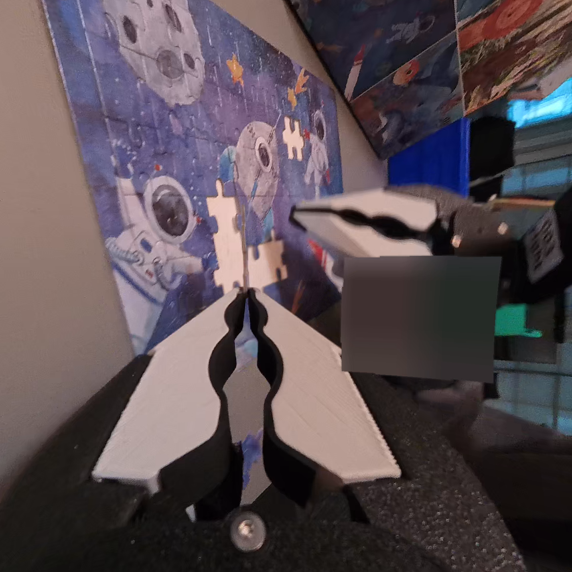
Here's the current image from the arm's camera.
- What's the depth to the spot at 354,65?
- 35.9 cm
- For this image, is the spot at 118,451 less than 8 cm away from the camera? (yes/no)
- yes
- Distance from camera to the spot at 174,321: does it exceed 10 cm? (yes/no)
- yes
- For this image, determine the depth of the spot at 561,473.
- 30.2 cm
